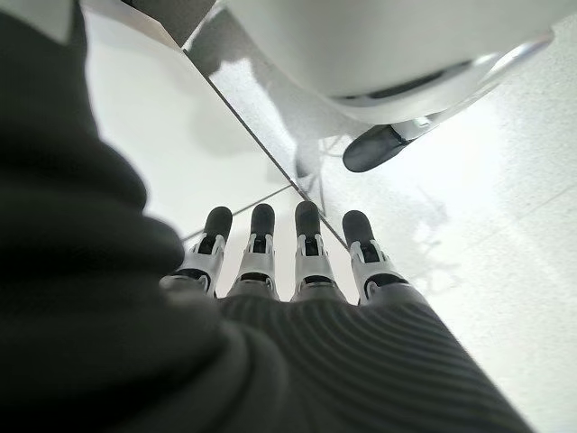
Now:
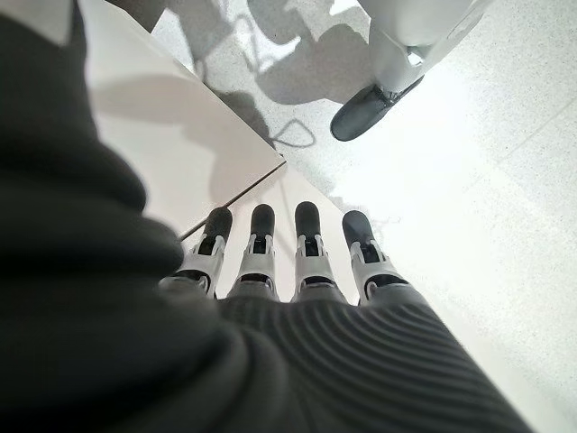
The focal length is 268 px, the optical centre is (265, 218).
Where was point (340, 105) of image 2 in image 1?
[353, 138]
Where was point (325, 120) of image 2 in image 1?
[338, 152]
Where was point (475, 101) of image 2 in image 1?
[499, 150]
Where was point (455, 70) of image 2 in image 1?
[480, 116]
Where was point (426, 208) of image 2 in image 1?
[434, 255]
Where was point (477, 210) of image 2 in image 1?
[489, 265]
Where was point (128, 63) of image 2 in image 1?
[145, 77]
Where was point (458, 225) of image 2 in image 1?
[466, 277]
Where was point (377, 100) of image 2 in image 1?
[391, 138]
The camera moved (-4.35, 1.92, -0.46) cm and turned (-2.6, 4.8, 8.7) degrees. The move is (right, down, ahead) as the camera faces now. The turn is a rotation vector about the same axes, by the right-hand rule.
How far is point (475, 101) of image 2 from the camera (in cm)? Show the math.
In image 1: (499, 150)
Lens distortion: small
Without the rotation = (499, 150) rotated by (2.6, -4.8, -8.7) degrees = (452, 110)
Disparity in x = 452 - 475 = -23 px
Pixels from centre = 452 - 265 = 187 px
Depth = (focal length × move right - pixels from centre × move ahead) / disparity = (268 × (-4.35) - 187 × (-0.46)) / (-23) = (-1165.8 - (-86.02)) / (-23) = -1079.78 / (-23) = 46.9 cm
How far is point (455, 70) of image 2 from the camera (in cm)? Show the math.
In image 1: (480, 116)
Lens distortion: small
Without the rotation = (480, 116) rotated by (2.6, -4.8, -8.7) degrees = (432, 80)
Disparity in x = 432 - 455 = -23 px
Pixels from centre = 432 - 265 = 167 px
Depth = (focal length × move right - pixels from centre × move ahead) / disparity = (268 × (-4.35) - 167 × (-0.46)) / (-23) = (-1165.8 - (-76.82)) / (-23) = -1088.98 / (-23) = 47.3 cm
